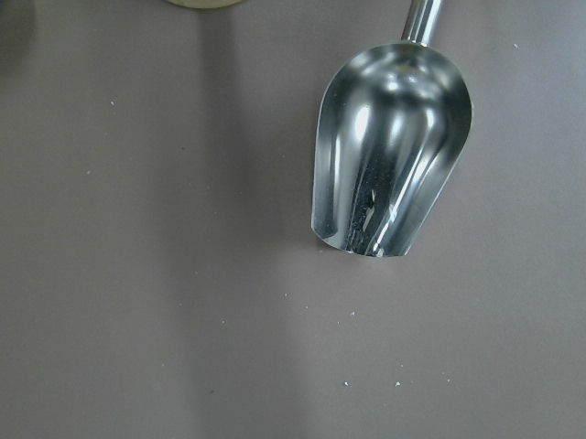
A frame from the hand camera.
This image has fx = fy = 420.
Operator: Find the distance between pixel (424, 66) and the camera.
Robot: 27.0 cm
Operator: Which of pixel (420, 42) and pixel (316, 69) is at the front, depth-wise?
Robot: pixel (420, 42)
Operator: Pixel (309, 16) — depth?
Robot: 31.3 cm
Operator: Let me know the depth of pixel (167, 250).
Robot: 33.4 cm
